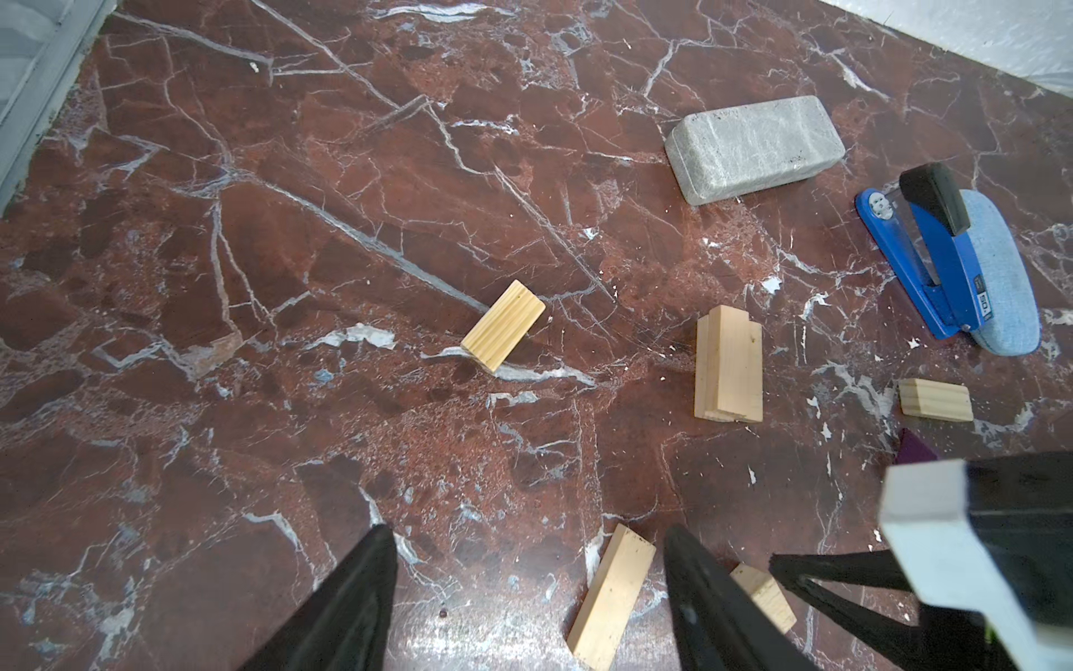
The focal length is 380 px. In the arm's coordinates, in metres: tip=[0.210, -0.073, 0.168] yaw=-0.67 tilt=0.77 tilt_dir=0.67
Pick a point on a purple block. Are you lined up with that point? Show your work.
Purple block: at (914, 450)
Going straight down, the gripper lands at: (475, 490)
Offset right in the picture: about 0.362 m
Offset up in the picture: about 0.021 m
Picture right, in the arm's axes = (cos(yaw), sin(yaw)) = (cos(-0.67), sin(-0.67)) = (0.784, -0.621)
Picture up, in the arm's axes = (-sin(yaw), cos(yaw)) = (0.621, 0.784)
Move = offset right * picture right + offset up * picture up = 0.362 * (0.784, -0.621) + 0.021 * (0.621, 0.784) = (0.297, -0.208) m
Goal = tip + move = (0.210, -0.073) + (0.297, -0.208) = (0.507, -0.281) m
Length of the move = sqrt(0.297^2 + (-0.208)^2) = 0.363 m
Lined up (within 0.02 m)? 0.363 >= 0.02, so no
